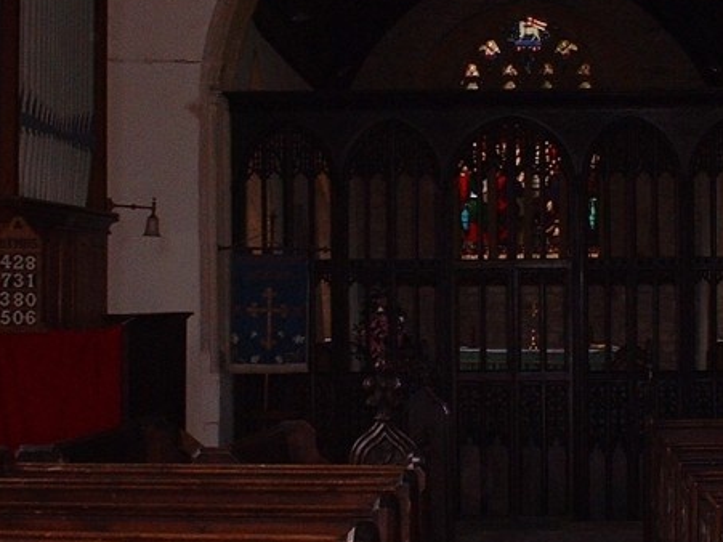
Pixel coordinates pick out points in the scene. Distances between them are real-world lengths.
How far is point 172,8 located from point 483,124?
2021 mm

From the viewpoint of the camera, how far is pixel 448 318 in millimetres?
10229

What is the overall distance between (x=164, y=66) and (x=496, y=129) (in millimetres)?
2066

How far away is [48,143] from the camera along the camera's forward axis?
8.49 m

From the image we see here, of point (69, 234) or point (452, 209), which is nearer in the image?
point (69, 234)

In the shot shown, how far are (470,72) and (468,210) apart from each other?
6504mm

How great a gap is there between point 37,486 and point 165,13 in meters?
5.98

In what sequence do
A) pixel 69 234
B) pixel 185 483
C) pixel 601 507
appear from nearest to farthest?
pixel 185 483
pixel 69 234
pixel 601 507

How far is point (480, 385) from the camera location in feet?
33.8

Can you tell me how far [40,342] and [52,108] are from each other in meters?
1.80

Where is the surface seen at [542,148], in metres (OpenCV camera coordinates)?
(1.13, -0.76, 10.35)

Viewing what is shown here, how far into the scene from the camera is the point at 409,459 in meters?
6.73

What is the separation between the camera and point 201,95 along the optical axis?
1011 centimetres

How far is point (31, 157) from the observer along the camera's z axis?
320 inches

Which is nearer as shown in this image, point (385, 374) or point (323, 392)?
point (385, 374)

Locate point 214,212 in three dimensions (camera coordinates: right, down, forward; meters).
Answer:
(-0.89, -0.35, 10.17)

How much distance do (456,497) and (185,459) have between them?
207cm

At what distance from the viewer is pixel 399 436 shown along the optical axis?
6802mm

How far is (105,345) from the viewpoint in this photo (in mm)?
7567

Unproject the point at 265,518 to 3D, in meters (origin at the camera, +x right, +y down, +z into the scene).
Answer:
(-0.23, 0.60, 4.04)

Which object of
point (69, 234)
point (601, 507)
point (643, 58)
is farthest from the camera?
point (643, 58)

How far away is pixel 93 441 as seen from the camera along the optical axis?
630 cm

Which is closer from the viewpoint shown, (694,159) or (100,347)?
(100,347)
